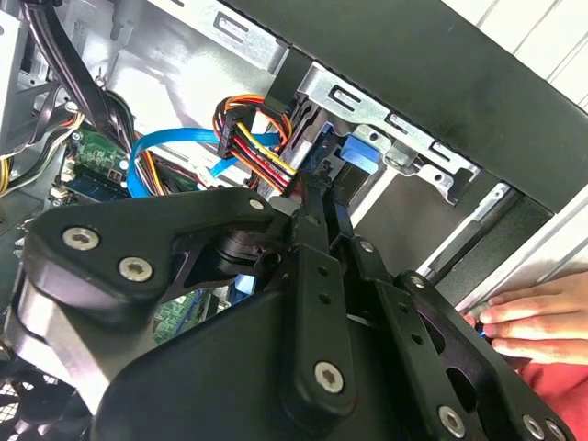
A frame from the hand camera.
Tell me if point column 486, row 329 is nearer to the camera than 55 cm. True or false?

true

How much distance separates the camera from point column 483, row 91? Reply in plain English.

Roughly 13.0 cm.

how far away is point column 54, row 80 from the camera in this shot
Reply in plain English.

About 22.2 cm.

